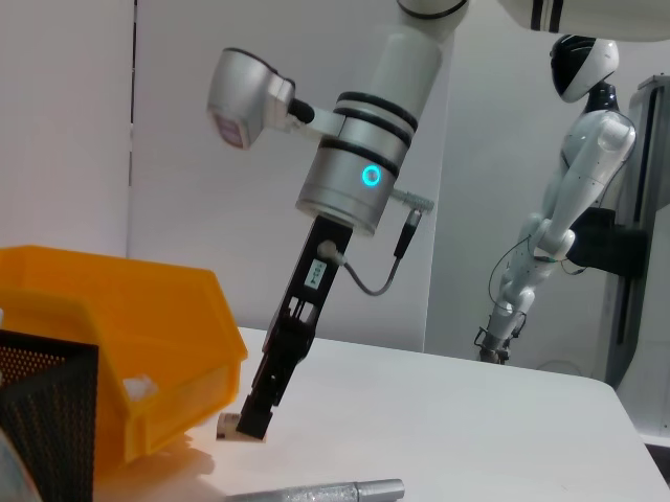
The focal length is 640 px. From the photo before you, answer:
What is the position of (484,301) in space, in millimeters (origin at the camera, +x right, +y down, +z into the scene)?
(663, 204, 2713)

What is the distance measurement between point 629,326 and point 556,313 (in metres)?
0.678

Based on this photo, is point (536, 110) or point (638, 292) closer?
point (638, 292)

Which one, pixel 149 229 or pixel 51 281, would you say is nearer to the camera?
pixel 51 281

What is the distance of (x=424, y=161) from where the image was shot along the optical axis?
0.774 m

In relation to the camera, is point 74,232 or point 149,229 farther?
point 149,229

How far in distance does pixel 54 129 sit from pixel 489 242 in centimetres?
221.7

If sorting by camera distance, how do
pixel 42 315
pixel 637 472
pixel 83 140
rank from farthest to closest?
pixel 83 140, pixel 637 472, pixel 42 315

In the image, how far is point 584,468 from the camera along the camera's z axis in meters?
0.479

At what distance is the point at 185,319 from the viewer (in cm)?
49.7

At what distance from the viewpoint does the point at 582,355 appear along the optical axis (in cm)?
258.6

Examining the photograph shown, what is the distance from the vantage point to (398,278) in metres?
0.801

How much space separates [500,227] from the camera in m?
2.667

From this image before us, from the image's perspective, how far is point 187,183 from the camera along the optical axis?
82.9cm

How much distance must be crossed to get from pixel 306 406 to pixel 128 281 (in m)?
0.185

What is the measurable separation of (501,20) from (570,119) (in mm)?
481

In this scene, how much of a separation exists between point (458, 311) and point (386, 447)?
2.307m

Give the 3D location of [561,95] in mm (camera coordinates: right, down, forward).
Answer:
(696, -472, 1916)

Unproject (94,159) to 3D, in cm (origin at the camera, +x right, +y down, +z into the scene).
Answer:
(-27.7, -11.2, 76.3)

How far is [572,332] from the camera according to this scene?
2.588 m

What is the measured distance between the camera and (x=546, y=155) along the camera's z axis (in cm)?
260.9

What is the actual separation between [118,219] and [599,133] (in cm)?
142.5

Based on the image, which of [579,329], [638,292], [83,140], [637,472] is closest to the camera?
[637,472]
